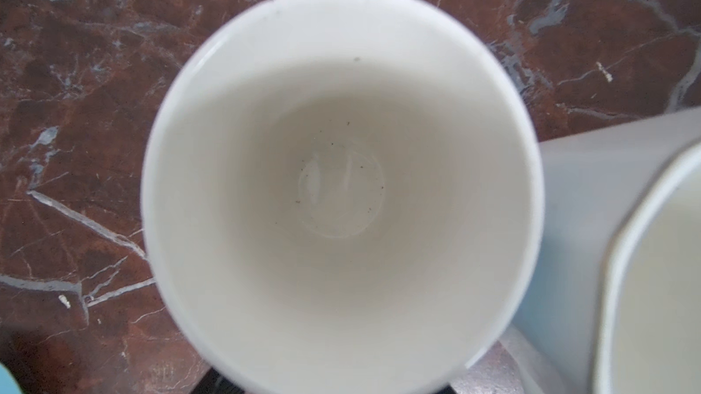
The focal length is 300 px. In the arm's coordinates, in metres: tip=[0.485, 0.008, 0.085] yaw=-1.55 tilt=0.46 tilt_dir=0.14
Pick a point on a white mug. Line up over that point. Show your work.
White mug: pixel (625, 238)
Where the gripper would land: (328, 287)
Gap right in the picture: about 0.055 m
Gap up in the picture: about 0.043 m
Picture right, in the arm's axes = (cos(yaw), sin(yaw)) = (cos(-1.55), sin(-1.55)) = (0.021, -1.000)
Picture up, in the arm's axes = (-sin(yaw), cos(yaw)) = (1.000, 0.021)
Move = gap right * picture right + gap up * picture up = 0.055 * (0.021, -1.000) + 0.043 * (1.000, 0.021) = (0.044, -0.054) m
Target = tip + move = (0.485, 0.008) + (0.044, -0.054) = (0.529, -0.046) m
Length of the move = sqrt(0.044^2 + (-0.054)^2) = 0.070 m
Lined up to begin with (within 0.02 m)? 0.070 >= 0.02, so no
